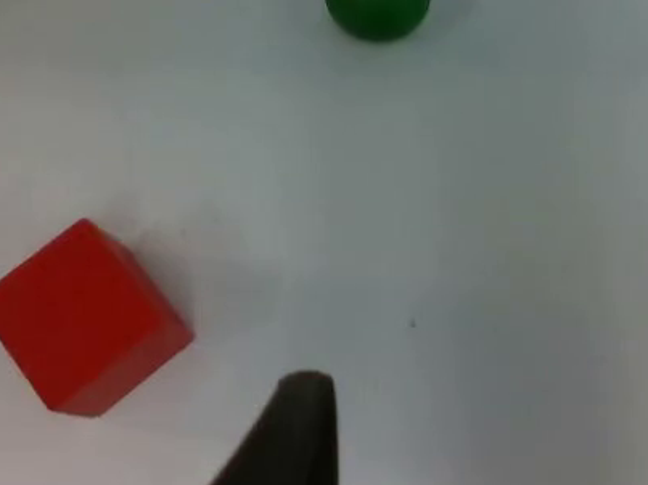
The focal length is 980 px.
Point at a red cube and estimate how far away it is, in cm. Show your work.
Location: (79, 315)
Opposite edges: (33, 257), (133, 388)
Apparent size = √((133 - 33)² + (388 - 257)²) = 165 px
Physical size ≈ 6.1 cm
Depth = focal length · physical size / apparent size = 980 · 6.1 / 165 = 36.2 cm
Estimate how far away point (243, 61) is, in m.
0.42
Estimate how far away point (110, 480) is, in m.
0.36
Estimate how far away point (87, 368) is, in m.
0.33
